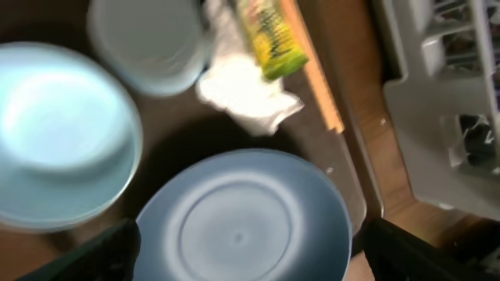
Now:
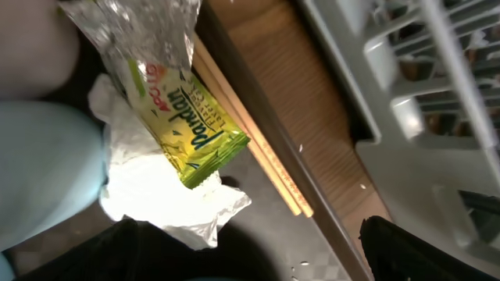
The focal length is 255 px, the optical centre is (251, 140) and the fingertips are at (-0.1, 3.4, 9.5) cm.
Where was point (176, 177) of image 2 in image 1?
[257, 74]
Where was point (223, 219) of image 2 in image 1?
[279, 118]
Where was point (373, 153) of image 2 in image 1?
[398, 91]
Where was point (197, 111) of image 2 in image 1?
[273, 31]
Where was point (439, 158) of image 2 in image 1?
[450, 88]
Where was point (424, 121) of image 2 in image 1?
[445, 61]
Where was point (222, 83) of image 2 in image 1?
[296, 14]
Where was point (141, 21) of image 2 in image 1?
out of view
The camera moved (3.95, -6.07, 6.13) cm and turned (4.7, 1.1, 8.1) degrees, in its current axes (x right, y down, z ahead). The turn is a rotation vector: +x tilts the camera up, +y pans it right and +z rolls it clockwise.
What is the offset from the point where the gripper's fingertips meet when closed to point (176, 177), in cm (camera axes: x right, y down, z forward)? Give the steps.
Same point in image 1: (257, 74)
Lens distortion: small
Without the rotation = (257, 74) rotated by (-4.7, -1.1, -8.1) degrees = (244, 96)
Shift in y = 96 − 177 = -81 px
Pixels from centre = 96 − 140 = -44 px
Depth = (focal length × move down − pixels from centre × move ahead) / shift = (255 × (-6.07) − (-44) × 6.13) / (-81) = (-1547.85 − (-269.72)) / (-81) = -1278.13 / (-81) = 15.8 cm
Right of the camera = (x − centre x) × depth / focal length = (176 − 251) × 15.8 / 255 = -4.6 cm
Down from the camera = (y − centre y) × depth / focal length = (177 − 140) × 15.8 / 255 = 2.3 cm
Offset = (right, down, depth) − fingertips = (-4.6, 2.3, 15.8) − (-0.1, 3.4, 9.5) = (-4.5, -1.1, 6.3) cm
Between the fingers? no
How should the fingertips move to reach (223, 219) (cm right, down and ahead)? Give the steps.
Same point in image 1: (279, 118)
Lens distortion: small
Without the rotation = (279, 118) rotated by (-4.7, -1.1, -8.1) degrees = (272, 136)
Shift in y = 136 − 219 = -83 px
Pixels from centre = 136 − 140 = -4 px
Depth = (focal length × move down − pixels from centre × move ahead) / shift = (255 × (-6.07) − (-4) × 6.13) / (-83) = (-1547.85 − (-24.52)) / (-83) = -1523.33 / (-83) = 18.4 cm
Right of the camera = (x − centre x) × depth / focal length = (223 − 251) × 18.4 / 255 = -2.0 cm
Down from the camera = (y − centre y) × depth / focal length = (219 − 140) × 18.4 / 255 = 5.7 cm
Offset = (right, down, depth) − fingertips = (-2.0, 5.7, 18.4) − (-0.1, 3.4, 9.5) = (-1.9, 2.3, 8.9) cm
Between the fingers? no
